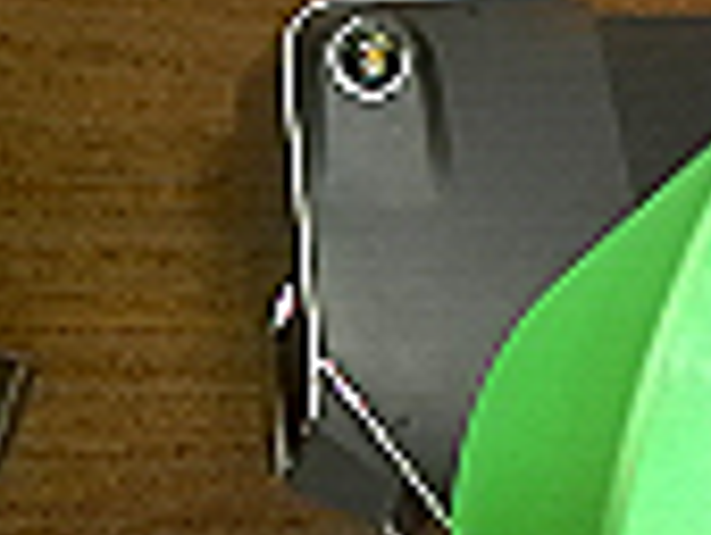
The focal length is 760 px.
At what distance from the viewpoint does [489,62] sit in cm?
52.2

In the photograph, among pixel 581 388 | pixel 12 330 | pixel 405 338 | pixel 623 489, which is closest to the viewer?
pixel 623 489

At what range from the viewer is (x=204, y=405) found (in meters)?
0.722

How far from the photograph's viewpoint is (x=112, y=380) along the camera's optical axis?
709 mm

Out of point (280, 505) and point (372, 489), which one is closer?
point (372, 489)

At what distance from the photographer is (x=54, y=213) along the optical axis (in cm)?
71.7

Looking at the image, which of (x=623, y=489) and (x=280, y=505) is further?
(x=280, y=505)

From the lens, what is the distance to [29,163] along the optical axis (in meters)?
0.719

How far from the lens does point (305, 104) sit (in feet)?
1.598

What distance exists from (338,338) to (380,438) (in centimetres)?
6.3

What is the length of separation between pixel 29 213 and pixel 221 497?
0.325 meters

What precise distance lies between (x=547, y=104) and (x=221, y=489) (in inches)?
18.08

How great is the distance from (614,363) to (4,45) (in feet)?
2.393

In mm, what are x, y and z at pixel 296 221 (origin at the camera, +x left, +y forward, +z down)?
(36, 466, -28)

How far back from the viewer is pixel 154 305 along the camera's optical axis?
0.724 meters

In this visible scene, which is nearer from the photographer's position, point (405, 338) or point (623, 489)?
point (623, 489)

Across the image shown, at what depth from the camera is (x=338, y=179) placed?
0.480 m

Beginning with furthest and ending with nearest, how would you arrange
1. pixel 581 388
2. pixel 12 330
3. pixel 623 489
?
1. pixel 12 330
2. pixel 581 388
3. pixel 623 489

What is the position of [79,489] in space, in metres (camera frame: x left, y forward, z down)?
(0.254, 0.694, 0.204)

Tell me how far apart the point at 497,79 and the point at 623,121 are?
0.111 m

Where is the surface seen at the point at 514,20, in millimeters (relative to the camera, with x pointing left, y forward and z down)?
(-112, 538, -174)

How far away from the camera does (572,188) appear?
0.506 m

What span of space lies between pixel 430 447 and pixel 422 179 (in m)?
0.169
